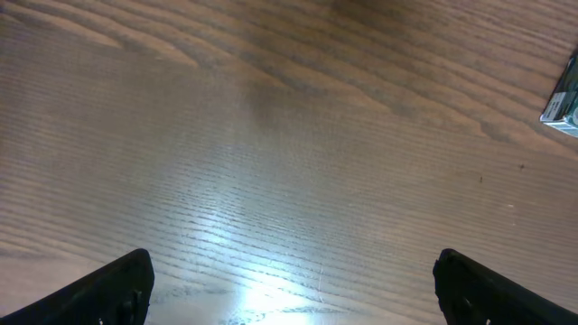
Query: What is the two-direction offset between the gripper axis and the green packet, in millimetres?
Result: right 221; up 1
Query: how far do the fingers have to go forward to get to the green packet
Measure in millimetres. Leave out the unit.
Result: 162
